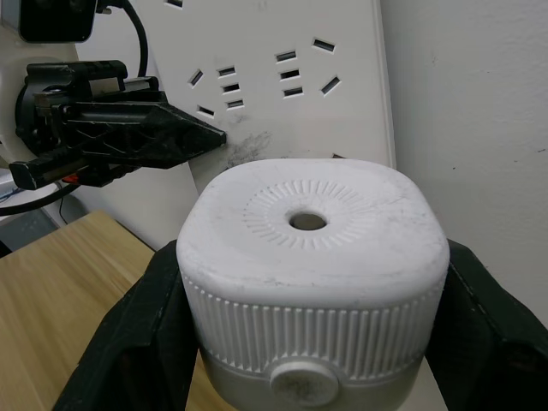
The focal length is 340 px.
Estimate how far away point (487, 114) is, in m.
0.118
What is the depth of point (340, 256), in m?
0.063
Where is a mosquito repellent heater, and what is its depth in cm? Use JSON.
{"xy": [312, 274], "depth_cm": 5.9}
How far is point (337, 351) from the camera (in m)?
0.061
